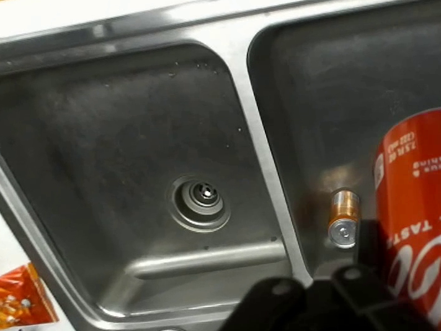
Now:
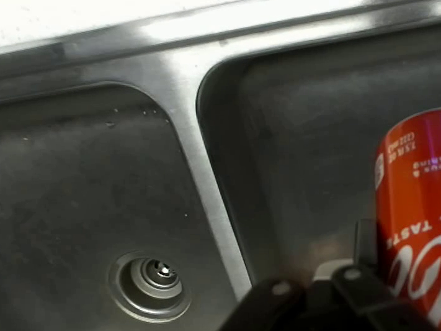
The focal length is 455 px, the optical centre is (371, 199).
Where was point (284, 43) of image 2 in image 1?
[309, 15]
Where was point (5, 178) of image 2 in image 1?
[90, 116]
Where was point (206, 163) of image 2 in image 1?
[252, 101]
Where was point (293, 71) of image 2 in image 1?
[311, 33]
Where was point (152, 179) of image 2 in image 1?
[202, 117]
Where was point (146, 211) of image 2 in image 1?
[197, 143]
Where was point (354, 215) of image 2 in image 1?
[356, 146]
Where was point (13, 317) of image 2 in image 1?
[95, 225]
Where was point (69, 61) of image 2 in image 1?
[160, 27]
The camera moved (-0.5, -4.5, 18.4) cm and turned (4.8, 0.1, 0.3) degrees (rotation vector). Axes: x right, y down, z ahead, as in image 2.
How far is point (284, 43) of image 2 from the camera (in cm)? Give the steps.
Same point in image 1: (309, 15)
Lens distortion: small
Without the rotation = (309, 15) rotated by (-4.8, -0.1, -0.3) degrees = (309, 58)
Disparity in x = 309 − 284 = 25 px
Pixels from centre = 309 − 371 = -62 px
Depth = (focal length × move right − pixels from centre × move ahead) / disparity = (455 × (-0.5) − (-62) × 18.4) / 25 = (-227.5 − (-1140.8)) / 25 = 913.3 / 25 = 36.5 cm
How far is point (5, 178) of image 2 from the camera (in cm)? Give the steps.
Same point in image 1: (90, 116)
Lens distortion: small
Without the rotation = (90, 116) rotated by (-4.8, -0.1, -0.3) degrees = (92, 156)
Disparity in x = 92 − 5 = 87 px
Pixels from centre = 92 − 371 = -279 px
Depth = (focal length × move right − pixels from centre × move ahead) / disparity = (455 × (-0.5) − (-279) × 18.4) / 87 = (-227.5 − (-5133.6)) / 87 = 4906.1 / 87 = 56.4 cm
